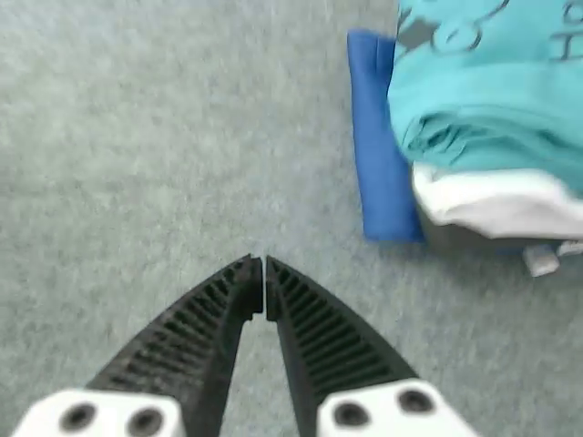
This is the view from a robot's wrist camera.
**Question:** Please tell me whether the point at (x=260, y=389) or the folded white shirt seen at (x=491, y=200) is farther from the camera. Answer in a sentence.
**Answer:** I think the point at (x=260, y=389).

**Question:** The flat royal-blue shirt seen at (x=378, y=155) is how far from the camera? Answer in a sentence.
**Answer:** I'd estimate 252 mm.

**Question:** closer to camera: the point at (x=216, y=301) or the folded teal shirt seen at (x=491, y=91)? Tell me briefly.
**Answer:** Should be the point at (x=216, y=301).

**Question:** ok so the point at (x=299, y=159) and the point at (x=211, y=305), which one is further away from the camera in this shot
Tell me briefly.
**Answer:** Looks like the point at (x=299, y=159).

